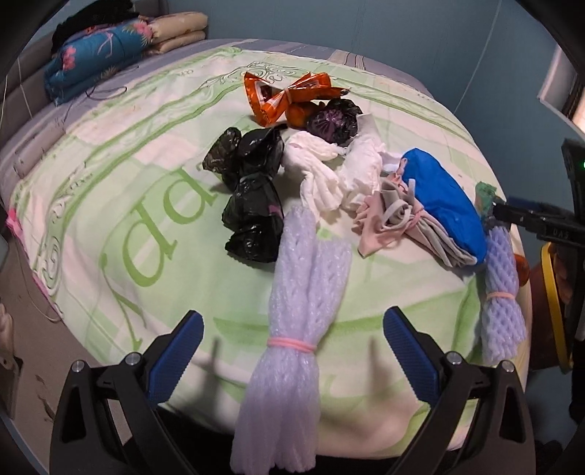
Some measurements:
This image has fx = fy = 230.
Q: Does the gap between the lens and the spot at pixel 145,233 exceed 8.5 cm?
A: yep
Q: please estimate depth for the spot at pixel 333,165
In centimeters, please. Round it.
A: about 24 cm
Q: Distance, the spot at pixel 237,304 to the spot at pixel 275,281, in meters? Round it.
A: about 0.04 m
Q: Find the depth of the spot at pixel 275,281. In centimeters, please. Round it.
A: about 13 cm
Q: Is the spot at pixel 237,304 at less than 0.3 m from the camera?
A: yep
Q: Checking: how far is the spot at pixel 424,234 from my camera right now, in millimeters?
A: about 177 mm
